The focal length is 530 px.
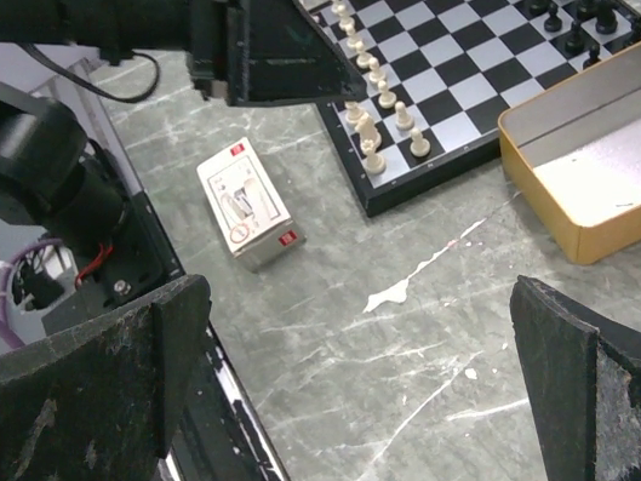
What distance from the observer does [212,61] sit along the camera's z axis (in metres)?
0.264

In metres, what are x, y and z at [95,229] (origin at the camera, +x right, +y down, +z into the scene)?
(-0.192, -0.010, 0.476)

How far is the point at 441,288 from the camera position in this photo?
1.220 feet

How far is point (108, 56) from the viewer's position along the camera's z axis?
0.271 m

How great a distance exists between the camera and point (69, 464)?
0.293 ft

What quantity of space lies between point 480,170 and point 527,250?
81mm

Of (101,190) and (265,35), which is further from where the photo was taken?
(101,190)

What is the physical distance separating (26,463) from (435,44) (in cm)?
47.2

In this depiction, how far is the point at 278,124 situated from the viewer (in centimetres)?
51.8

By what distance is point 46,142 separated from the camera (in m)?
0.405

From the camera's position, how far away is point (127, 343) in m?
0.108

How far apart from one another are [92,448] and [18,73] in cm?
72.1

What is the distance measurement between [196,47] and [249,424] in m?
0.248

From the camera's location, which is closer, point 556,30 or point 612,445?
point 612,445

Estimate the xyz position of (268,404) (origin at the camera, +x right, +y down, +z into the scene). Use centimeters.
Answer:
(-3.5, 11.4, 37.7)

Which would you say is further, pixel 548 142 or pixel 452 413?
pixel 548 142

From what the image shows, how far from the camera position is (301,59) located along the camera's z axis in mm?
288
